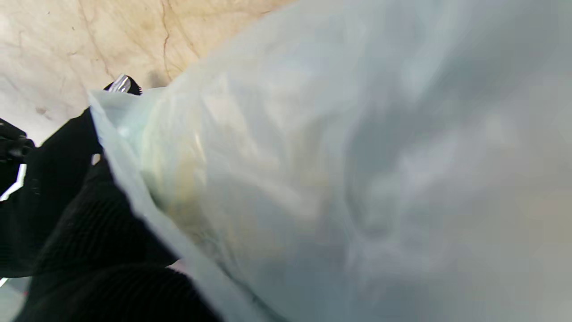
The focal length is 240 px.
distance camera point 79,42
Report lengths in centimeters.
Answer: Around 16.9 centimeters.
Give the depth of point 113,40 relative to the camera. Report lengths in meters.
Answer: That's 0.154 meters.
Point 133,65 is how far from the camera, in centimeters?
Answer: Its depth is about 16.6 centimeters.
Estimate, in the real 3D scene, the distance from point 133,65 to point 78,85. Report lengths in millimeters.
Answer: Around 104 millimeters.
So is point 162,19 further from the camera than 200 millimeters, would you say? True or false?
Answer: False.
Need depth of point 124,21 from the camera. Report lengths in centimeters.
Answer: Depth: 13.7 centimeters.
